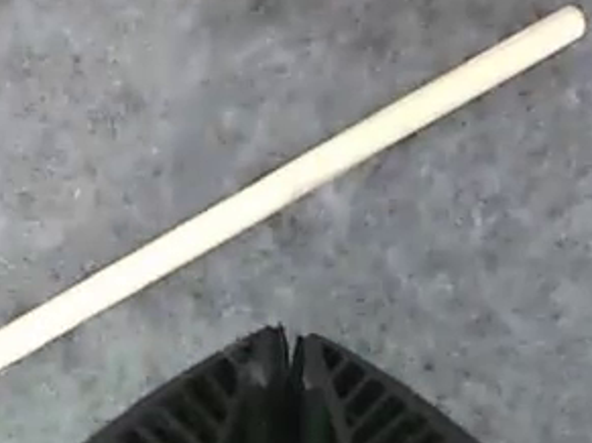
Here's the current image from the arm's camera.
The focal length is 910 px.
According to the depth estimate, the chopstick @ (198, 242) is 15.0 cm from the camera.
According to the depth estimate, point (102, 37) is 16.4 cm from the camera.
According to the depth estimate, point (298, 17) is 16.1 cm from the camera.
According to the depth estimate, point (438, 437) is 10.8 cm from the camera.
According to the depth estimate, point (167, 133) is 16.0 cm from the camera.
